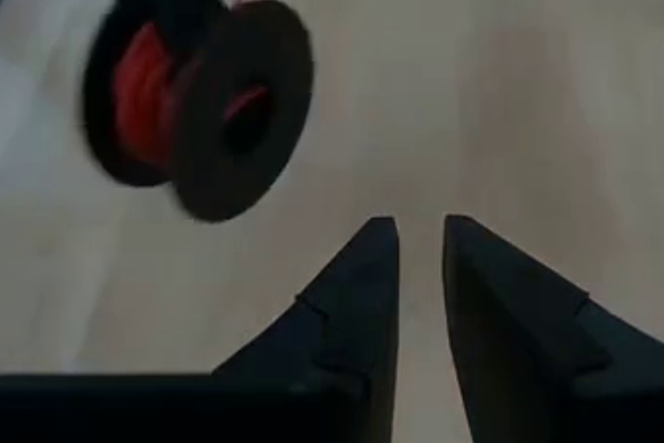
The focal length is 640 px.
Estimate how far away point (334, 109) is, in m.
0.29
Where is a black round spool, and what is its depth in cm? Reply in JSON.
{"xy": [230, 161], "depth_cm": 19.2}
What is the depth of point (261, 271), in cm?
25.4
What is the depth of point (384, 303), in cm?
7.4
